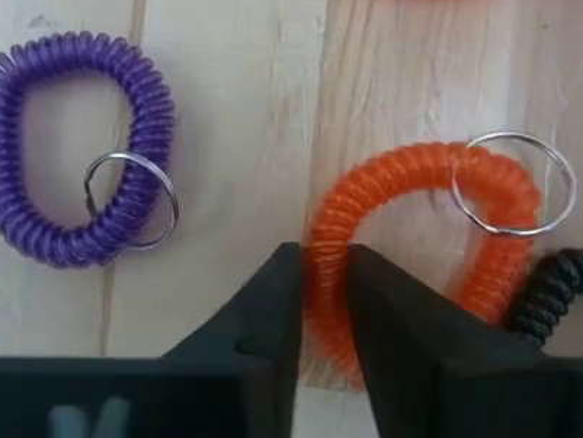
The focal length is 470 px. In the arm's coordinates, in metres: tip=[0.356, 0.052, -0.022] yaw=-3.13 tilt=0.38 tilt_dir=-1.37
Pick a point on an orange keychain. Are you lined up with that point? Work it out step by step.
Orange keychain: pixel (423, 229)
Spot straight below the gripper: (327, 258)
Gap right in the image ≈ 0.022 m
Gap up in the image ≈ 0.007 m
Image right, in the arm's axes = (cos(yaw), sin(yaw)) = (cos(-3.13), sin(-3.13)) = (-1.000, -0.012)
Image up, in the arm's axes = (-sin(yaw), cos(yaw)) = (0.012, -1.000)
Move = gap right * image right + gap up * image up = 0.022 * (-1.000, -0.012) + 0.007 * (0.012, -1.000) = (-0.022, -0.007) m
Goal = tip + move = (0.356, 0.052) + (-0.022, -0.007) = (0.334, 0.045) m
Distance to move = sqrt((-0.022)^2 + (-0.007)^2) = 0.023 m
Lined up (within 0.02 m)? 0.023 >= 0.02, so no
